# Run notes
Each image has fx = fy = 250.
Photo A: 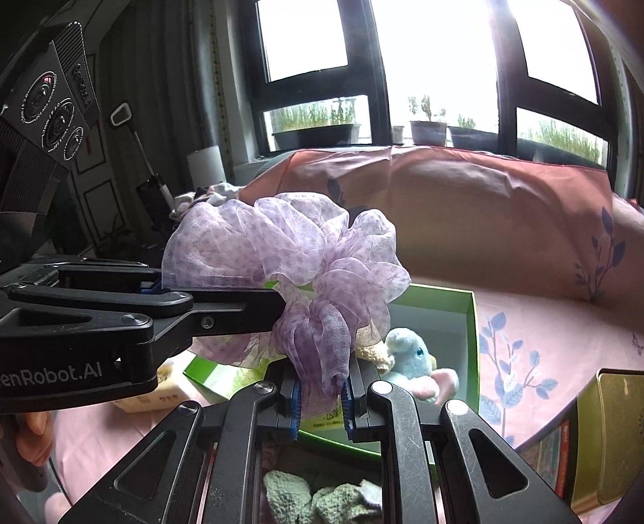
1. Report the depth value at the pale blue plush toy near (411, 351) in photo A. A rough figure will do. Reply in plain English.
The pale blue plush toy near (411, 351) in photo A sits about 21 cm away.
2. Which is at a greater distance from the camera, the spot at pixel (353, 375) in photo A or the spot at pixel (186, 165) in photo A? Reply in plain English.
Looks like the spot at pixel (186, 165) in photo A.
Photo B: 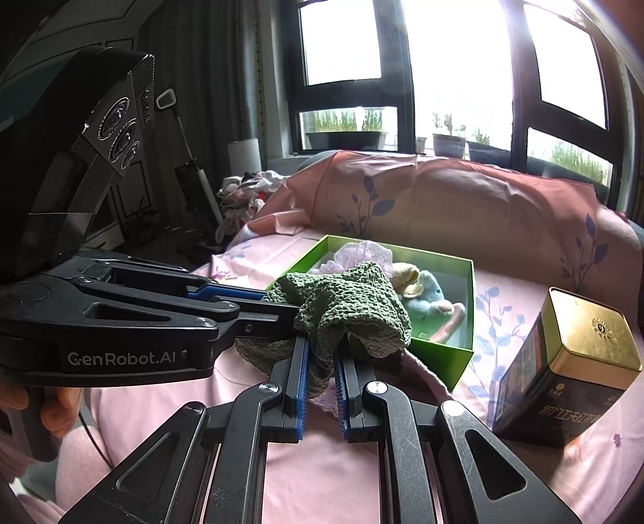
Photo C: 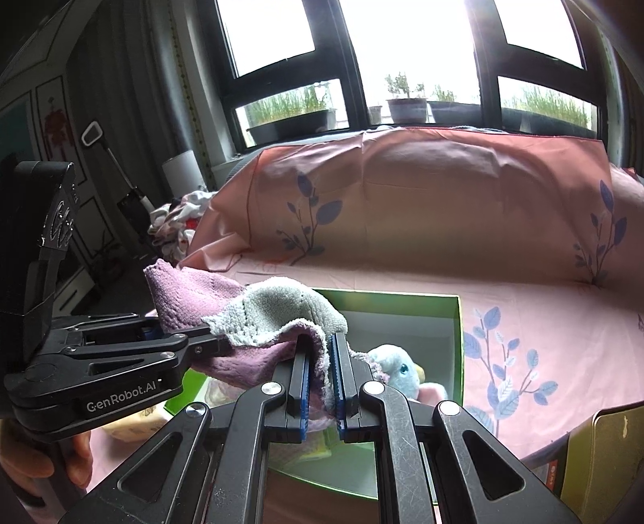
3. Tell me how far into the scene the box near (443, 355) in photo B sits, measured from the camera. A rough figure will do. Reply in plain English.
Close to 23 cm.
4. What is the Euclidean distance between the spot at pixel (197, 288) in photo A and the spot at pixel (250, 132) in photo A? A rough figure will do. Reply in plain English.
Best guess: 136 cm.
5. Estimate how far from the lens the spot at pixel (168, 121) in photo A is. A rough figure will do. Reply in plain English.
110 cm, roughly.
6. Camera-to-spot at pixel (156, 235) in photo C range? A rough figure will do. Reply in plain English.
It's 59 cm away.
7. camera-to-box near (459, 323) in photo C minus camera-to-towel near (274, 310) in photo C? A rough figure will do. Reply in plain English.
That's about 9 cm.
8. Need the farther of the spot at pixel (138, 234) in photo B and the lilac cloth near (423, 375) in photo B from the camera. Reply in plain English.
That would be the spot at pixel (138, 234) in photo B.
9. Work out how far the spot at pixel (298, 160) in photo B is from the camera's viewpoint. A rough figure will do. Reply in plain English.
That's 126 cm.
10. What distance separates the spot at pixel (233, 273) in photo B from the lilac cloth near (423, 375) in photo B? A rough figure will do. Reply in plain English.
Close to 42 cm.
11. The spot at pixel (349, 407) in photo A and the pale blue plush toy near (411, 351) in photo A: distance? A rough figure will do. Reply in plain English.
Looks like 16 cm.
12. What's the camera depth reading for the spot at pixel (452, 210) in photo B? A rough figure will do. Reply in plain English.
The spot at pixel (452, 210) in photo B sits about 51 cm away.
